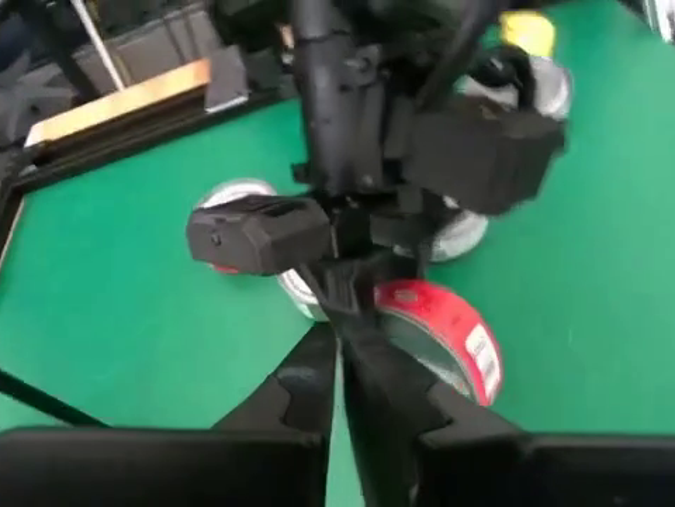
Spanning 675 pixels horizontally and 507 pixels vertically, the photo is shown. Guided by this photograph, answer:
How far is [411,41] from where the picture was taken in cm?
19.2

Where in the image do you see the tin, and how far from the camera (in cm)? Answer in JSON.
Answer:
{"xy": [442, 327], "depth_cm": 22.3}

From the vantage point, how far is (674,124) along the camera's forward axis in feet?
1.214

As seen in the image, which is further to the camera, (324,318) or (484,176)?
(324,318)

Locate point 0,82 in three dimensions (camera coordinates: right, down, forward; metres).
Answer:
(-1.744, -0.887, 2.203)

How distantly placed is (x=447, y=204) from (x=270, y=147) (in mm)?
282

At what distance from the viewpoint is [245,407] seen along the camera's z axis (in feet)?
0.205

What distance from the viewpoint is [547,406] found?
27.5 centimetres

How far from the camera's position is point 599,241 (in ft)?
1.077

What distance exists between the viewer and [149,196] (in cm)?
47.6

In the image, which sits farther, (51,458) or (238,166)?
(238,166)

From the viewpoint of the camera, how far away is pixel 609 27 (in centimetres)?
45.2

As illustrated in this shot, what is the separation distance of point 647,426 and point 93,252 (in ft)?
1.537

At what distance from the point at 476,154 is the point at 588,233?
20.4cm

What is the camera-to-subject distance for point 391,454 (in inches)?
2.82

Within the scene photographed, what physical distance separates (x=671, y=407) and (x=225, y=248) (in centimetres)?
25.6

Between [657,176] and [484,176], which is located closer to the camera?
[484,176]

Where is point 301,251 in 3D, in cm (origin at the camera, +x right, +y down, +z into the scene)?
(-1.3, -0.1, 16.5)
